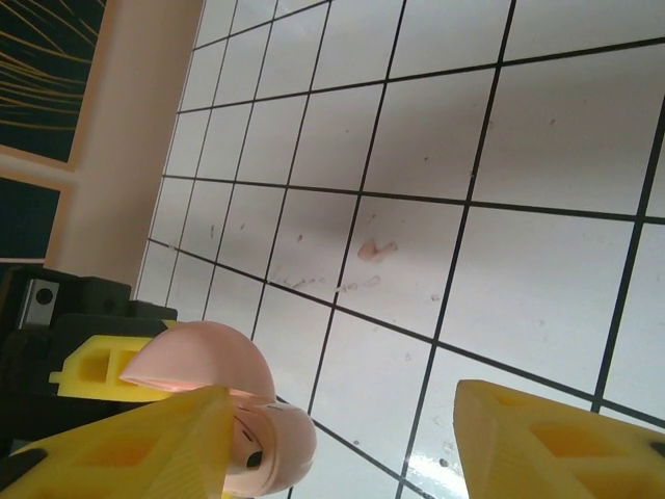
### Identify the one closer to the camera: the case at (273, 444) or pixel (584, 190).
case at (273, 444)

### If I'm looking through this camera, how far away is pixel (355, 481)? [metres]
0.313

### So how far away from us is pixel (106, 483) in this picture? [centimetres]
5.7

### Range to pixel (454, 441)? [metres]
0.267

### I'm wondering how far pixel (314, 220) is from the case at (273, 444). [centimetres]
30.2

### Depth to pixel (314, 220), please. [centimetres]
38.9

